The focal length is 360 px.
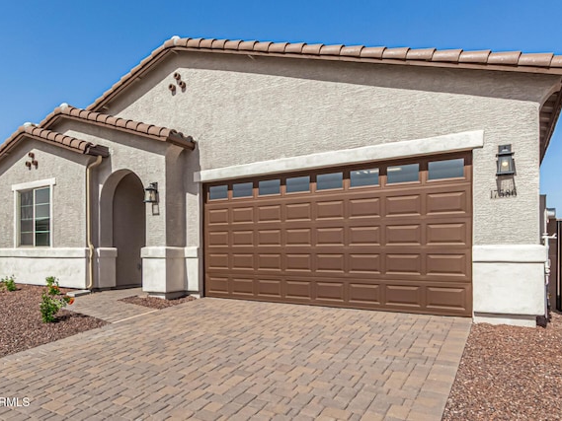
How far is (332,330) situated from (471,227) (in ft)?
9.82

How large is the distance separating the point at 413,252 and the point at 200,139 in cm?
568

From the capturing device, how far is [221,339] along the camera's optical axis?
18.3 feet

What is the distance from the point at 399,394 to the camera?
3.70 metres

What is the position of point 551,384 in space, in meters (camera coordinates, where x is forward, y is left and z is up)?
(3.93, -2.89, -1.86)

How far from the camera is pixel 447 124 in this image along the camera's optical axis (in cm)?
649

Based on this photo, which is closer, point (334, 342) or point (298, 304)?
point (334, 342)

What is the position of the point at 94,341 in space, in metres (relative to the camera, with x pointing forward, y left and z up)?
(5.62, 2.91, -2.05)

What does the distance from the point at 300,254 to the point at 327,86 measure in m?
3.62

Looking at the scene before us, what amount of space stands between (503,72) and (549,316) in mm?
4694

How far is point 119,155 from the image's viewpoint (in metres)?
9.51

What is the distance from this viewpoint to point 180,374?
4.31m

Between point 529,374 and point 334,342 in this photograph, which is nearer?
point 529,374

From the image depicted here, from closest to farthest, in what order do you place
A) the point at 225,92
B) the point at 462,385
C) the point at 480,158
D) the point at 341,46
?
the point at 462,385
the point at 480,158
the point at 341,46
the point at 225,92

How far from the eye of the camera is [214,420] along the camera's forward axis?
3.28 meters

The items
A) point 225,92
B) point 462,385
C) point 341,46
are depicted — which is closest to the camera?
point 462,385

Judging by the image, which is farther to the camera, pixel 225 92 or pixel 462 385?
pixel 225 92

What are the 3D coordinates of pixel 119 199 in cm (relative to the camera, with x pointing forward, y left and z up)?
(1033, 464, 31)

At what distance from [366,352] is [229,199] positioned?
504 centimetres

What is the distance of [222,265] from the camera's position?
8.80 meters

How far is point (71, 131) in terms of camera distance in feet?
34.9

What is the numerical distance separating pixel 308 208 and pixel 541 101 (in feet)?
14.5

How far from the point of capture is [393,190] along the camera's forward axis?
6.94 meters
